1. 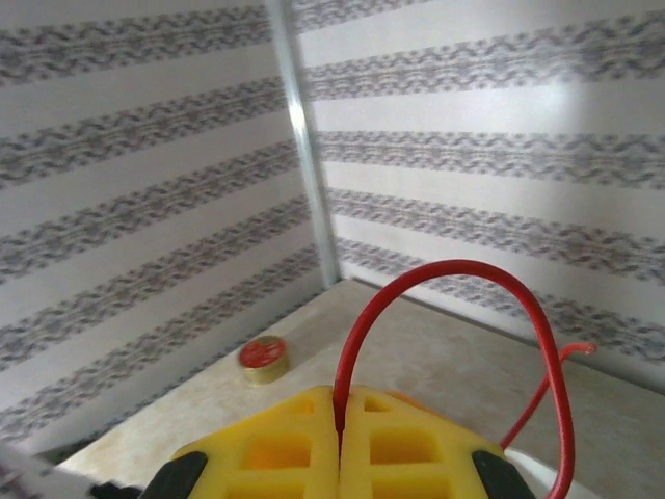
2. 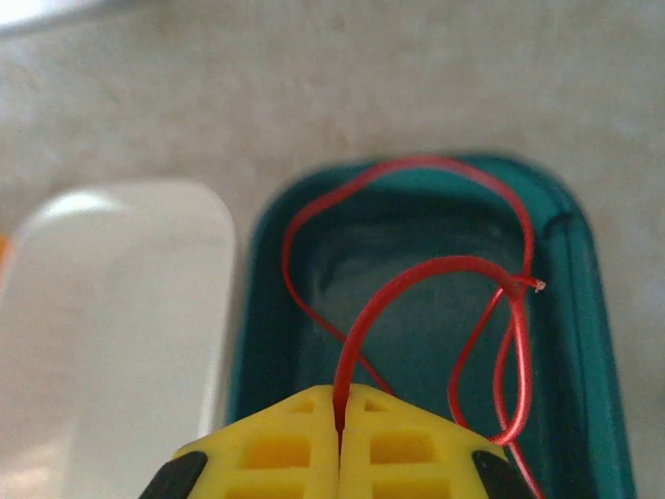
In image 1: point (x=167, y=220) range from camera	30.8 inches
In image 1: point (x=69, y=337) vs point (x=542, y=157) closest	Point (x=542, y=157)
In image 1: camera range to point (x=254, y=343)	32.2 inches
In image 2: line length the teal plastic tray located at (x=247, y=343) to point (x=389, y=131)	7.2 inches
